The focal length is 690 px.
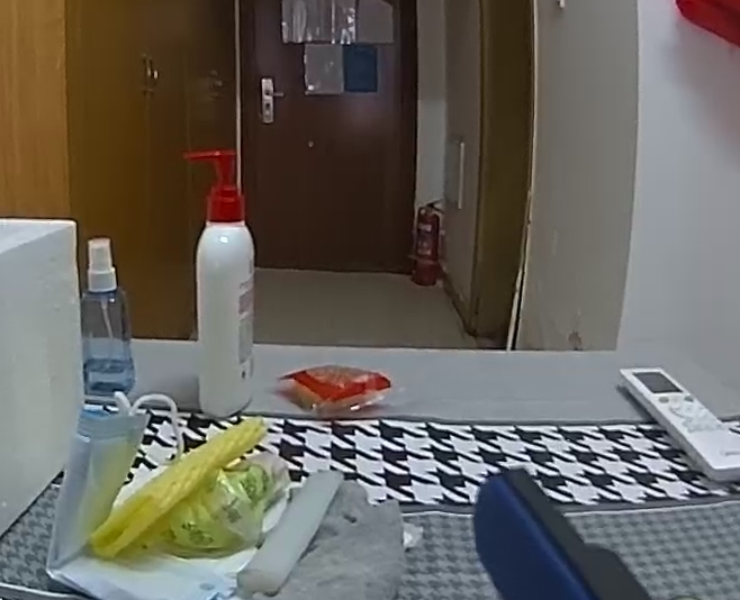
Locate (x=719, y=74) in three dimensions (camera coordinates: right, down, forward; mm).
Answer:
(808, -471, 1340)

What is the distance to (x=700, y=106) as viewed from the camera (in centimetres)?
135.7

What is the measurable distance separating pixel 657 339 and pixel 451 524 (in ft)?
4.113

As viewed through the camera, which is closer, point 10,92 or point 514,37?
point 10,92

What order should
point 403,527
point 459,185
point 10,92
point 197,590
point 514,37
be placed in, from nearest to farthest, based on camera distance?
point 197,590
point 403,527
point 10,92
point 514,37
point 459,185

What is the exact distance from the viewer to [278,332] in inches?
118.48

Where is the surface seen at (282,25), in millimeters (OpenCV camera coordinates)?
(-448, -1578, 3736)

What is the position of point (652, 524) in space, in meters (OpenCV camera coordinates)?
(0.187, 0.139, 0.397)

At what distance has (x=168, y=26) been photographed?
226.5 cm

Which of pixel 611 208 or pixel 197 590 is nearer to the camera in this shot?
pixel 197 590

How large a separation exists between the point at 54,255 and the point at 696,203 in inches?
55.10

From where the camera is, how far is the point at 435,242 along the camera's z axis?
3.909 metres

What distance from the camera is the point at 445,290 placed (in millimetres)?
3819

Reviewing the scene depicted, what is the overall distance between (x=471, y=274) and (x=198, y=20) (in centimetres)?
165.1

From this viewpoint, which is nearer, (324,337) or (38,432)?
(38,432)

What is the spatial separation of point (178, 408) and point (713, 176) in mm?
1327

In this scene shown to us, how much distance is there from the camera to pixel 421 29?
377.0 centimetres

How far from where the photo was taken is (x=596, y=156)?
1628mm

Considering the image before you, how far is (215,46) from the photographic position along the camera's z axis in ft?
10.470

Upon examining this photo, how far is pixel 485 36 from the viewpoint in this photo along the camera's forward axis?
277.8 cm

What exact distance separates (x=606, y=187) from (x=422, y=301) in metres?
2.050

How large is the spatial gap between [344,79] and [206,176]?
3.856ft

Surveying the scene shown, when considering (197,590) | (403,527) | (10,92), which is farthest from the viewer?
(10,92)
